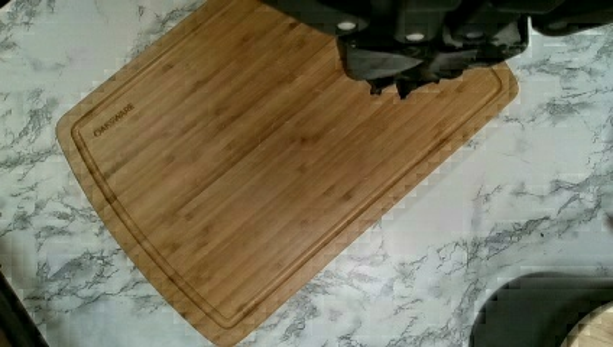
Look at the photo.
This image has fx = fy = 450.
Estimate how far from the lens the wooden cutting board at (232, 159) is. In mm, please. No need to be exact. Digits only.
452
